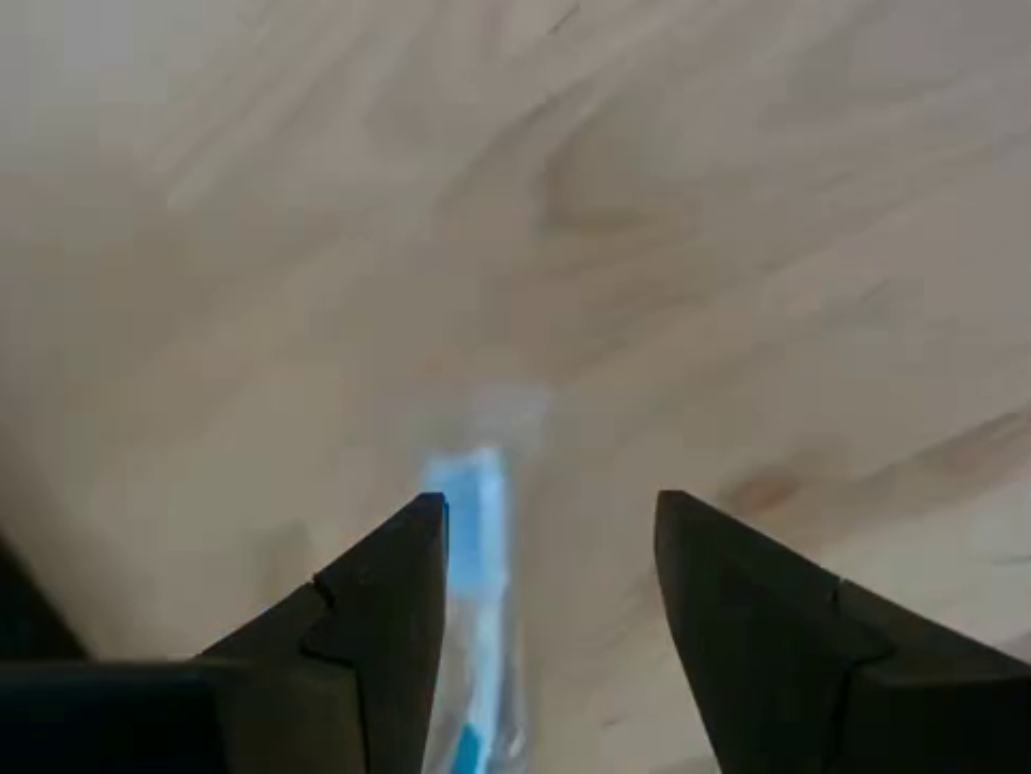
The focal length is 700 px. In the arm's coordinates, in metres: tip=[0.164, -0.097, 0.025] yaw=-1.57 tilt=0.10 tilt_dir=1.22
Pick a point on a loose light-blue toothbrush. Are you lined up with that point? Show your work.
Loose light-blue toothbrush: at (475, 517)
Spot straight below the gripper: (548, 429)
Error right in the image ~ -0.015 m
Error up in the image ~ -0.020 m
Image right, in the arm's axes = (cos(yaw), sin(yaw)) = (cos(-1.57), sin(-1.57)) = (0.001, -1.000)
Image up, in the arm's axes = (-sin(yaw), cos(yaw)) = (1.000, 0.001)
Move = error right * image right + error up * image up = -0.015 * (0.001, -1.000) + (-0.020) * (1.000, 0.001) = (-0.020, 0.015) m
Goal = tip + move = (0.164, -0.097) + (-0.020, 0.015) = (0.144, -0.082) m
Distance to move = sqrt((-0.020)**2 + 0.015**2) = 0.025 m
Lined up (within 0.02 m)? 0.025 >= 0.02, so no
